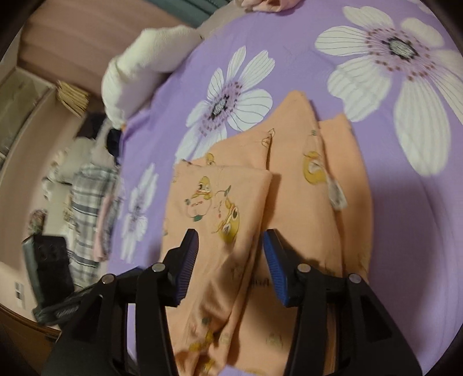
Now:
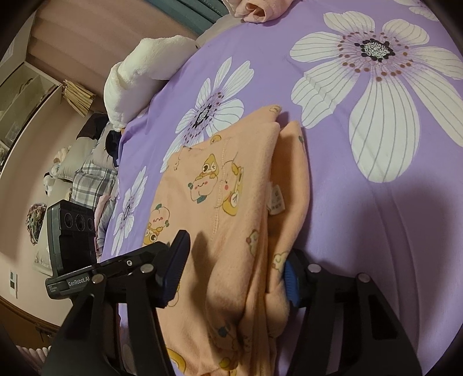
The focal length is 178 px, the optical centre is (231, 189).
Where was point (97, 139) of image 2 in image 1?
[95, 139]
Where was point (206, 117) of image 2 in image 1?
[225, 108]
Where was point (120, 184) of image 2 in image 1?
[125, 183]
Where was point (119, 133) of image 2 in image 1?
[119, 131]
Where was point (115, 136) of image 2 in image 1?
[115, 134]
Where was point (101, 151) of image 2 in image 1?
[100, 151]
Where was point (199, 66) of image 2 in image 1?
[207, 57]
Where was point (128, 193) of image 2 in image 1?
[134, 192]
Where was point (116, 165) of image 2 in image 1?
[118, 163]
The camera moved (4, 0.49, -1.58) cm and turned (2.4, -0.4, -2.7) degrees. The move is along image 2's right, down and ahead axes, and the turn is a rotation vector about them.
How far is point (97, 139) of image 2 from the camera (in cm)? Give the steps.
In image 1: (95, 139)
Lens distortion: too large to triangulate
Depth ≈ 108.0 cm
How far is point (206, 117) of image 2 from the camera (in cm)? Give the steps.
In image 1: (225, 108)
Lens distortion: too large to triangulate
Depth ≈ 28.1 cm
